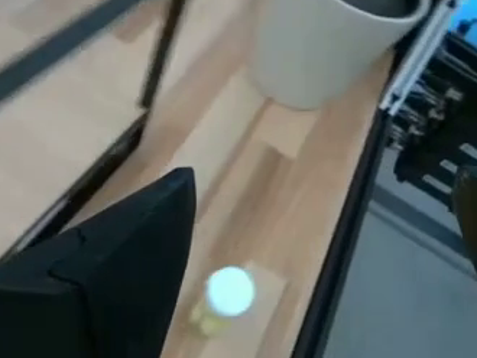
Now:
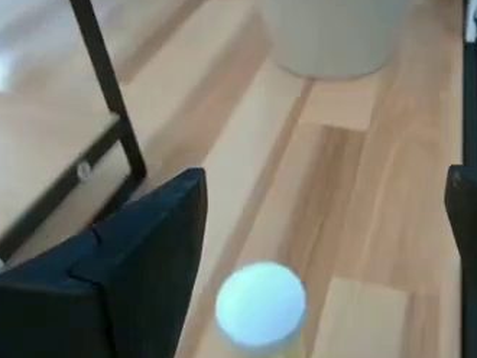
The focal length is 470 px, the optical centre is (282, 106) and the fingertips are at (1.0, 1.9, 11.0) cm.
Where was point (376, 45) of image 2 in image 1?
[320, 91]
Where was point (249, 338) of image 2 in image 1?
[227, 310]
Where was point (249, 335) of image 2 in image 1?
[227, 308]
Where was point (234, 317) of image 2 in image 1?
[221, 294]
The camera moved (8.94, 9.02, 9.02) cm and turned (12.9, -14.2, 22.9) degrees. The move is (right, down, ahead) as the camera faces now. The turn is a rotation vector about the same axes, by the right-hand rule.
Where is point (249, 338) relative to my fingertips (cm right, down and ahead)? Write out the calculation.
In image 1: (227, 310)
Lens distortion: small
Corrected for the turn = (227, 310) rotated by (-12.9, 14.2, -22.9) degrees = (464, 439)
Disparity in x = 464 - 249 = 215 px
Pixels from centre = 464 - 282 = 182 px
Depth = (focal length * move right - pixels from centre * move ahead) / disparity = (470 * 8.94 - 182 * 9.02) / 215 = (4201.8 - 1641.64) / 215 = 2560.16 / 215 = 11.9 cm
Right of the camera = (x - centre x) * depth / focal length = (249 - 282) * 11.9 / 470 = -0.8 cm
Down from the camera = (y - centre y) * depth / focal length = (338 - 106) * 11.9 / 470 = 5.9 cm
Offset = (right, down, depth) - fingertips = (-0.8, 5.9, 11.9) - (1.0, 1.9, 11.0) = (-1.8, 4.0, 0.9) cm
Would closing now pinch that exact spot? no
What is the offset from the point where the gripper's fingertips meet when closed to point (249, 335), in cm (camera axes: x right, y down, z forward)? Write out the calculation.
In image 1: (227, 308)
Lens distortion: small
Corrected for the turn = (227, 308) rotated by (-12.9, 14.2, -22.9) degrees = (463, 436)
Disparity in x = 463 - 249 = 214 px
Pixels from centre = 463 - 282 = 181 px
Depth = (focal length * move right - pixels from centre * move ahead) / disparity = (470 * 8.94 - 181 * 9.02) / 214 = (4201.8 - 1632.62) / 214 = 2569.18 / 214 = 12.0 cm
Right of the camera = (x - centre x) * depth / focal length = (249 - 282) * 12.0 / 470 = -0.8 cm
Down from the camera = (y - centre y) * depth / focal length = (335 - 106) * 12.0 / 470 = 5.8 cm
Offset = (right, down, depth) - fingertips = (-0.8, 5.8, 12.0) - (1.0, 1.9, 11.0) = (-1.8, 3.9, 1.0) cm
Would closing now pinch that exact spot? no
